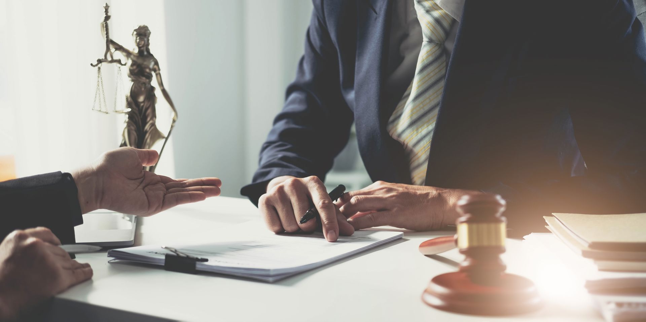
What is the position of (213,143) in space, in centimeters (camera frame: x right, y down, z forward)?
(-65, -10, 281)

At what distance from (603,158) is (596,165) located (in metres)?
0.02

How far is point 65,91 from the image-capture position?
183 centimetres

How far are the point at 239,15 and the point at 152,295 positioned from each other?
8.85 feet

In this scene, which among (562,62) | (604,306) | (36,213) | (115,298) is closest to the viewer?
(604,306)

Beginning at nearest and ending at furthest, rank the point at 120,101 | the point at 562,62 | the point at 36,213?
the point at 36,213, the point at 562,62, the point at 120,101

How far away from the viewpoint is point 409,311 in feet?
1.60

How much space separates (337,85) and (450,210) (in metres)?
0.74

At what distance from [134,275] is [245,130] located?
98.0 inches

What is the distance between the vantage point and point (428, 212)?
0.95m

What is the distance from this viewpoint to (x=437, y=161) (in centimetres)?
115

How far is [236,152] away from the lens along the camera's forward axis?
3.01m

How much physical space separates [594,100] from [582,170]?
0.20 metres

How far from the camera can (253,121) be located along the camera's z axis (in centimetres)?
308

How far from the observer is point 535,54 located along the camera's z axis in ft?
3.74

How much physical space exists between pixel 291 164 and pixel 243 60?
6.31 feet

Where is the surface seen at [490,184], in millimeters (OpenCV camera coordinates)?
(420, 60, 1188)

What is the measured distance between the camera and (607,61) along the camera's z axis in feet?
3.44

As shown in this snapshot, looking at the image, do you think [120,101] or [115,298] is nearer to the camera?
[115,298]

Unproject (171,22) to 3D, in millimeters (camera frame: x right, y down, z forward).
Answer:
(-779, -711, 2432)

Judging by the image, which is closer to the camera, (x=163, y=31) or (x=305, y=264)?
(x=305, y=264)

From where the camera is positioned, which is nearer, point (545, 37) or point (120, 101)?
point (545, 37)

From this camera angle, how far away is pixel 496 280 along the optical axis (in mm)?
482
